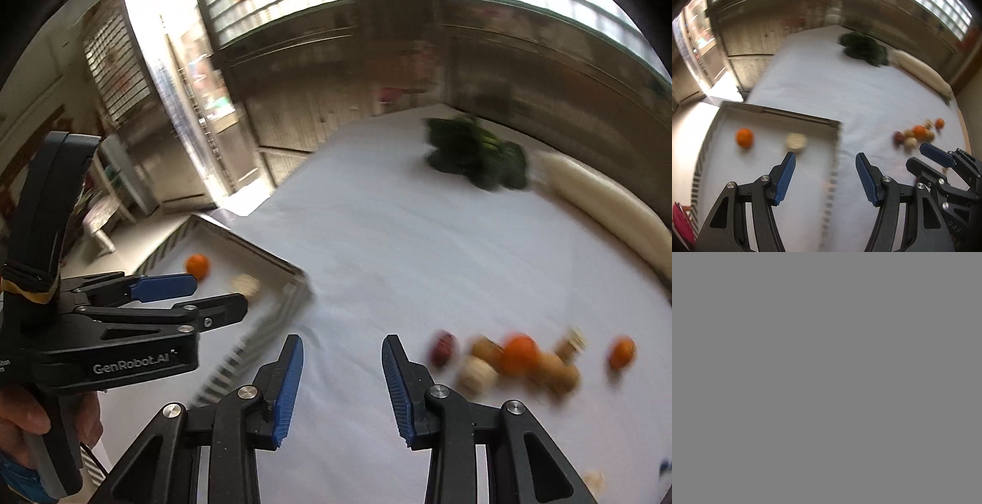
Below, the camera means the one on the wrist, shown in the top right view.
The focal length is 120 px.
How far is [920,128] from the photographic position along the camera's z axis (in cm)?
20.4

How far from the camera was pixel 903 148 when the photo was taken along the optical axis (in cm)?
21.1

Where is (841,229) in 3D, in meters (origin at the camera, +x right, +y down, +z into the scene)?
(0.023, 0.157, 0.135)

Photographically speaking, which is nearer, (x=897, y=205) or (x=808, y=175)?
(x=897, y=205)

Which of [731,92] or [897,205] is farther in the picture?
[731,92]

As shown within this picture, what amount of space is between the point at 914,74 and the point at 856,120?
0.34m

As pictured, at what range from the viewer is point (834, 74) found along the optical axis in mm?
276

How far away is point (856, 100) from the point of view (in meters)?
0.24

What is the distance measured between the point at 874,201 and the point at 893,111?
0.769ft

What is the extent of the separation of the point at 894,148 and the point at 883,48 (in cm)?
33.3

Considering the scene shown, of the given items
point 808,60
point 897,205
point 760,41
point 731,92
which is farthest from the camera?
point 731,92

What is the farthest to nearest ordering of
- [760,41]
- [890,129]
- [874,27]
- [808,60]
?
[760,41]
[874,27]
[808,60]
[890,129]

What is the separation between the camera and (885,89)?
0.911 ft

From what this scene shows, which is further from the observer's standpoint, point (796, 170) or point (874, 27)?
point (874, 27)

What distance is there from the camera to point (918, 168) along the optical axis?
0.10 m

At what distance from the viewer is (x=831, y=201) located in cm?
12.6

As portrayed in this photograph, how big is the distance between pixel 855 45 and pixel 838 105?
9.15 inches

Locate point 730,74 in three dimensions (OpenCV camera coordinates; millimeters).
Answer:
(-850, -463, 766)

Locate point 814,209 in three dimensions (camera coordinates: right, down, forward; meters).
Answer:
(-0.017, 0.120, 0.145)

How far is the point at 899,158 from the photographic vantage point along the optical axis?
0.656 ft

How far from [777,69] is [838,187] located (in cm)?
28.8

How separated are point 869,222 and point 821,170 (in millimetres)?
123

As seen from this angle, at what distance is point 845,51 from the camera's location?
331mm
